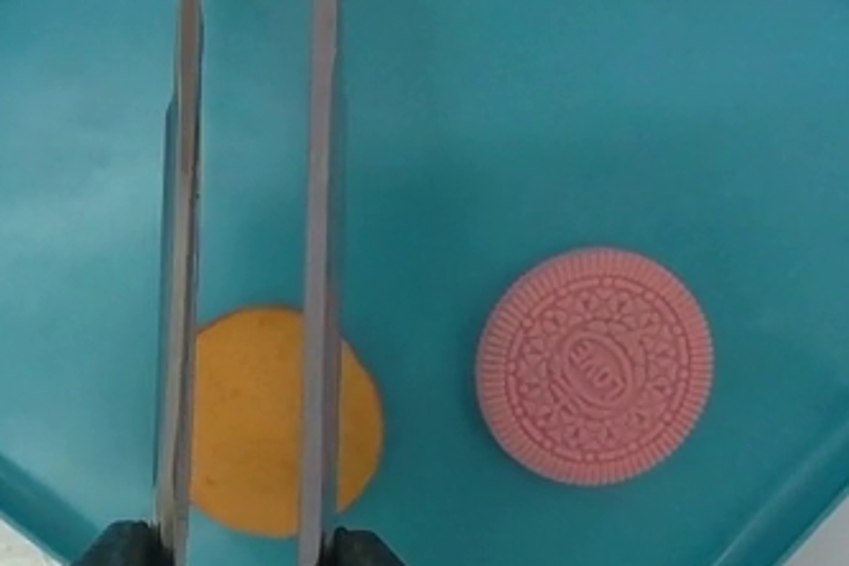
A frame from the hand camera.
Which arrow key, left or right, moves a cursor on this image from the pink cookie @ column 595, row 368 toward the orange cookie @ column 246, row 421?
left

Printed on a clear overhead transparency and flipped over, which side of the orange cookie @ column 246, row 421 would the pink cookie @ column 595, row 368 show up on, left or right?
left

